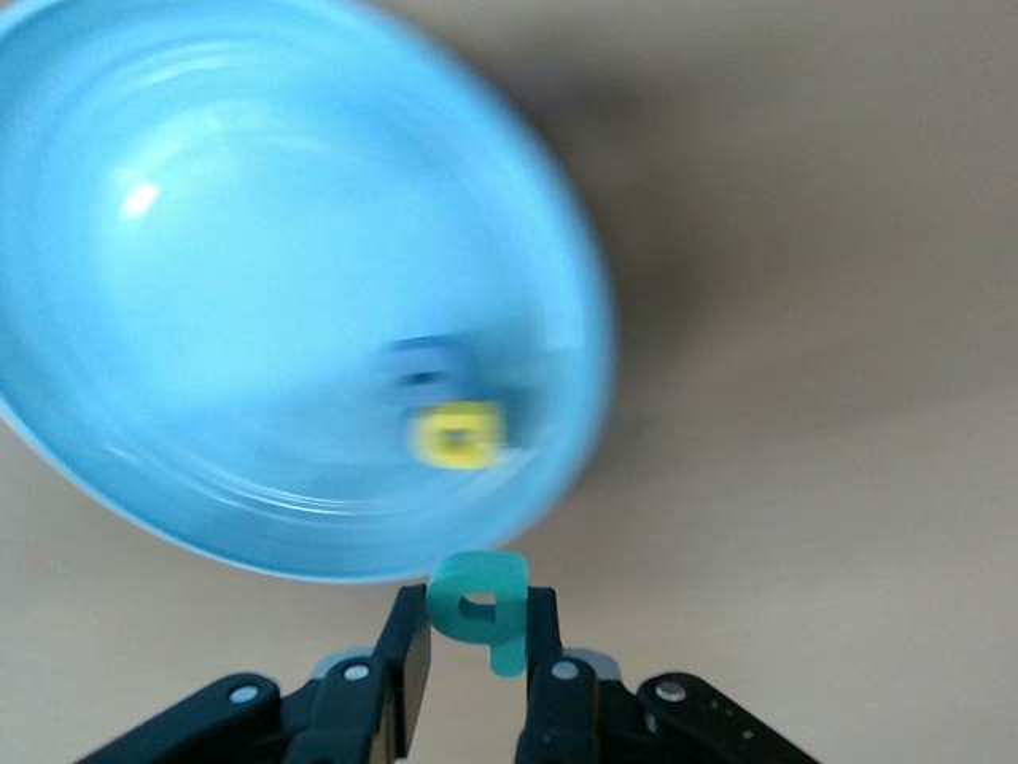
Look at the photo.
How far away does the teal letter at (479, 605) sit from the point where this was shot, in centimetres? The camera is 15.3 cm from the teal letter at (479, 605).
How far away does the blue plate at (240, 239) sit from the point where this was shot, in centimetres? The camera is 18.6 cm from the blue plate at (240, 239).
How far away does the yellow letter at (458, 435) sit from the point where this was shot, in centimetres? The camera is 20.7 cm from the yellow letter at (458, 435).
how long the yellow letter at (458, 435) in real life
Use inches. It comes to about 1.3 in.
